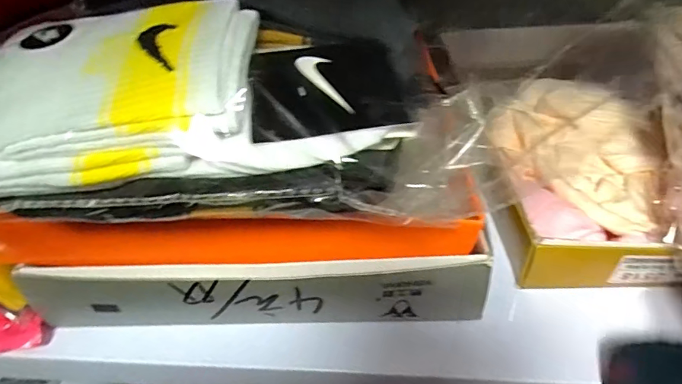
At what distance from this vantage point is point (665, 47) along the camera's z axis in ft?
1.017

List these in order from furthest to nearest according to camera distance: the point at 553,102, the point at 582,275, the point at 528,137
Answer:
the point at 553,102 > the point at 528,137 > the point at 582,275

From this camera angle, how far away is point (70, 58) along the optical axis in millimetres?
193

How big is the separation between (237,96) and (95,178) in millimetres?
63

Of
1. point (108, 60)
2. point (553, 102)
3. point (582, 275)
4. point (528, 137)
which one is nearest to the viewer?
point (108, 60)

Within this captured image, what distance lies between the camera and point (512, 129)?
0.350 m

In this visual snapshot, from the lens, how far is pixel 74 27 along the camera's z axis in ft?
0.694

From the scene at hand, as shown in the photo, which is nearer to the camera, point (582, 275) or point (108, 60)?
point (108, 60)

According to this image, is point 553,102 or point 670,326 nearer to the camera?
point 670,326

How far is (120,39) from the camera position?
0.652 ft

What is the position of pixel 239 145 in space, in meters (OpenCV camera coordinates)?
(-0.039, -0.018, 0.176)

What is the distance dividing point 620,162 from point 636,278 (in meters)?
0.090

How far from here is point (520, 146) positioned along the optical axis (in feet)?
1.118

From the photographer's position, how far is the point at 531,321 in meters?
0.283

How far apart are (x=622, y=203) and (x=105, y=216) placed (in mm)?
286

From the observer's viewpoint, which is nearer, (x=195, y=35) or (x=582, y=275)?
(x=195, y=35)

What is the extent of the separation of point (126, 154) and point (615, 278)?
0.884 ft

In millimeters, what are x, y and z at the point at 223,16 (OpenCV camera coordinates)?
(-53, -79, 206)

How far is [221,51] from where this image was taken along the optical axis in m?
0.189

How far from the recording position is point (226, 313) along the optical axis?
0.856 ft

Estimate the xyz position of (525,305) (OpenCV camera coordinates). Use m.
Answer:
(0.113, 0.069, 0.287)

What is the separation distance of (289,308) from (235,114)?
0.122m

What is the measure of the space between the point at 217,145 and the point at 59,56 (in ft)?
0.282
